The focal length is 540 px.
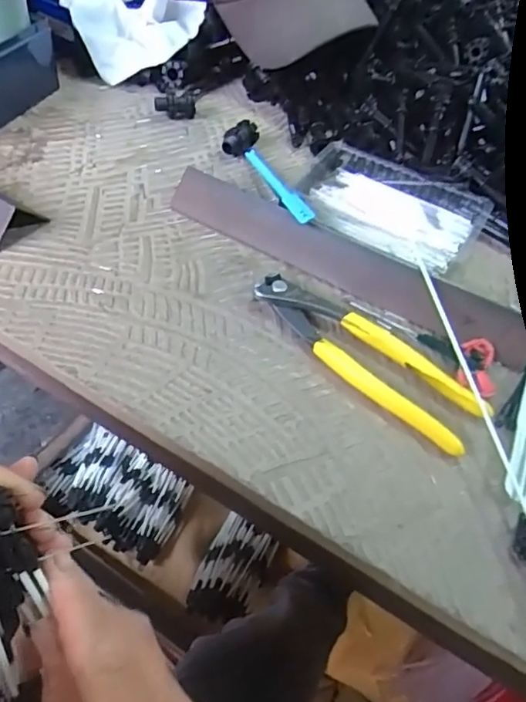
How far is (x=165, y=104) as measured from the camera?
0.521 metres

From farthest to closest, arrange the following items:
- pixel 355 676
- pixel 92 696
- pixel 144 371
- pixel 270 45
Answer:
pixel 355 676 > pixel 270 45 > pixel 144 371 > pixel 92 696

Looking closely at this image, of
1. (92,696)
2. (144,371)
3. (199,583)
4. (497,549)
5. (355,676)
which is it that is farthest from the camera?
(199,583)

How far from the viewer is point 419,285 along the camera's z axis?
14.74 inches

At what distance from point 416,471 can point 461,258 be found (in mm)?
204

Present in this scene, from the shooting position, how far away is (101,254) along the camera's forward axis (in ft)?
1.270

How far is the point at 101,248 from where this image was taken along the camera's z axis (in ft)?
1.284

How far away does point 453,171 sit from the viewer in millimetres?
453

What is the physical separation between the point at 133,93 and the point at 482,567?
1.741ft

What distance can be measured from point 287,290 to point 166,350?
0.091m

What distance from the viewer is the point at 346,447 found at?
305 mm

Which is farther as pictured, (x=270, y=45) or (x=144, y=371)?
(x=270, y=45)

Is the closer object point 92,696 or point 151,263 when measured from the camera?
point 92,696

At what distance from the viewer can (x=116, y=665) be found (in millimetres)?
180

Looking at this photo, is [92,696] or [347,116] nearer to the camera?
[92,696]

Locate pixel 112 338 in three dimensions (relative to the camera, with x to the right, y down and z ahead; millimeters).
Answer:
(-93, -8, 337)

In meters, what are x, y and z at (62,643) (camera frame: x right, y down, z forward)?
(-0.068, 0.099, 0.184)

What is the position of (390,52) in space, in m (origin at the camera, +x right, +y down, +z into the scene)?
(0.131, -0.308, 0.560)

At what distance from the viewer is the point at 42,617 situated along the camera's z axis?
19.4cm

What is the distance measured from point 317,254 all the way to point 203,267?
84 mm

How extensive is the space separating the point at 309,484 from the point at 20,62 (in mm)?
499

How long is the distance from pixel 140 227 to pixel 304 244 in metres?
0.125

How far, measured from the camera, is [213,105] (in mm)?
561
